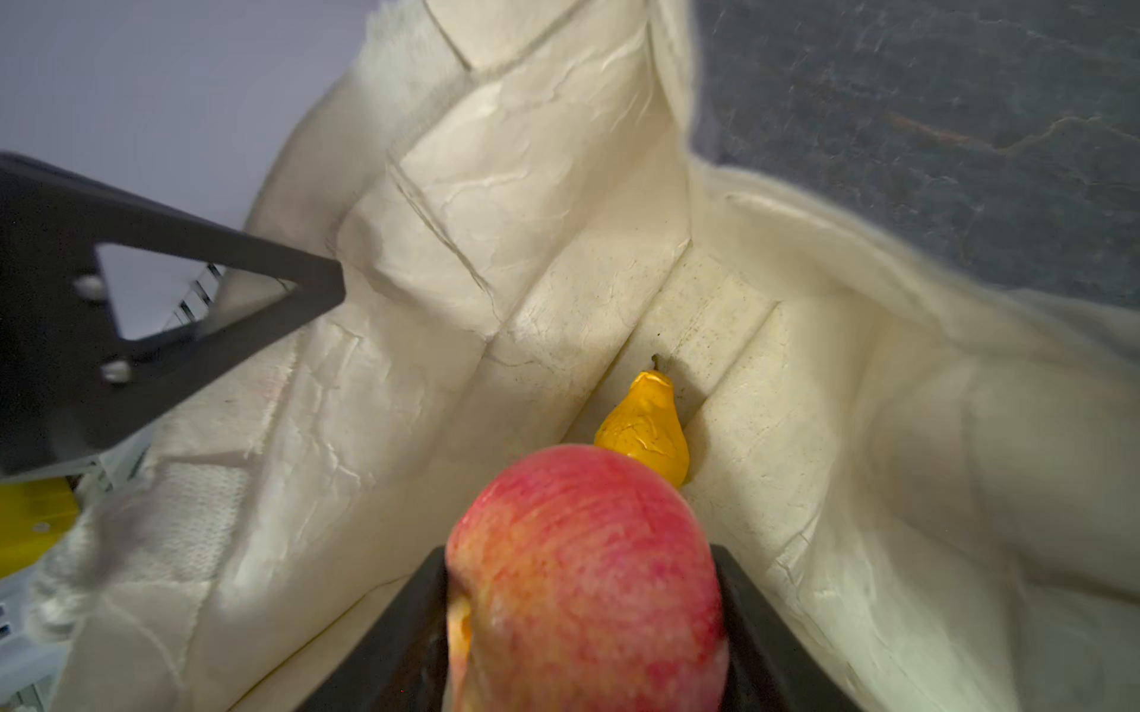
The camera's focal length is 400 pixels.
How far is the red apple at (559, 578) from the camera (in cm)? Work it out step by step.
Actual size ~ 5.3 cm
Edge pixels: (449, 578), (716, 578)
Size in the image = 716 - 449 = 267 px
Depth = focal length * actual size / size in the image = 400 * 5.3 / 267 = 7.9 cm
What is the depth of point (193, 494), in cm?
13.7
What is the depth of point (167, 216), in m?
0.111
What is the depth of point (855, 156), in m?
0.310
